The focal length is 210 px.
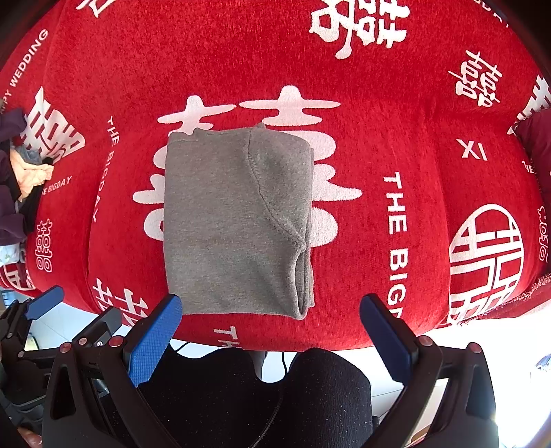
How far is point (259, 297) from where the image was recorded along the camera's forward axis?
10.38 inches

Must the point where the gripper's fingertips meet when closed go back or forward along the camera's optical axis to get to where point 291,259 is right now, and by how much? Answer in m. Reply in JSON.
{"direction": "forward", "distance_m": 0.116}

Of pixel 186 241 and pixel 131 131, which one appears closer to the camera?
pixel 186 241

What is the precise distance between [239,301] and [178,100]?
41.7 cm

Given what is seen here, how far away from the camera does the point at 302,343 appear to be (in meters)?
0.308

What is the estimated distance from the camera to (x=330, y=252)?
0.964 ft

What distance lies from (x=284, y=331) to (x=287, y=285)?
0.107 m

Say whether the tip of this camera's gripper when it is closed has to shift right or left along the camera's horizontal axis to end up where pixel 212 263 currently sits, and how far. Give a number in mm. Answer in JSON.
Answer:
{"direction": "left", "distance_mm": 76}

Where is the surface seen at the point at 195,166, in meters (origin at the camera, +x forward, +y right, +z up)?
(0.285, -0.111, 0.101)

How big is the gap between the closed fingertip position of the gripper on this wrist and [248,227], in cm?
14.3

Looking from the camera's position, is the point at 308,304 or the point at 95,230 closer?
the point at 308,304

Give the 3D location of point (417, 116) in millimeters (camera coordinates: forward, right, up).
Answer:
(312, 304, 248)

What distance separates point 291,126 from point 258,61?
149mm

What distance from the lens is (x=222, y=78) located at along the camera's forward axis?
1.067ft

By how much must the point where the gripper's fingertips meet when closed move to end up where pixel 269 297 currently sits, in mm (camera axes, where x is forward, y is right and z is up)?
(130, -3, -40)

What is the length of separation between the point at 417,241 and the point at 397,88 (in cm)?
30.6

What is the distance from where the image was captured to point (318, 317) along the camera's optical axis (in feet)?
0.966

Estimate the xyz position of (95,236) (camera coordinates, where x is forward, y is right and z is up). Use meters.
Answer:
(0.378, -0.419, -0.001)

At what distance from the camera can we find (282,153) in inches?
10.53

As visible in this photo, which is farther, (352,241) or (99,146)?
(99,146)

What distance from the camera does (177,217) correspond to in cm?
27.1

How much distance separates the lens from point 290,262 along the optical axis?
0.246 metres

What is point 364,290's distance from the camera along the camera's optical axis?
11.27 inches

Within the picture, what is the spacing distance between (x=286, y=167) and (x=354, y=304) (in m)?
0.218

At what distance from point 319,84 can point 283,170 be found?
227mm
